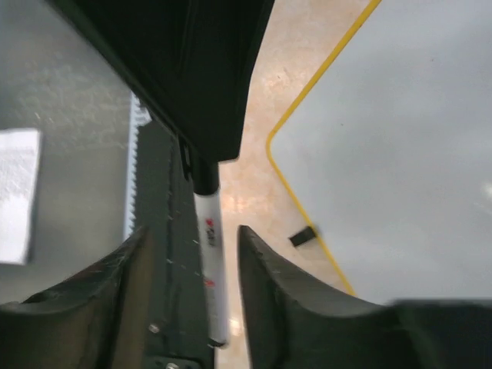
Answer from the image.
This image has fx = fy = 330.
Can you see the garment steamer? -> Nope
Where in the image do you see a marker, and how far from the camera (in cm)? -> (211, 254), 14 centimetres
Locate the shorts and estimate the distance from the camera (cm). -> I can't spot any shorts.
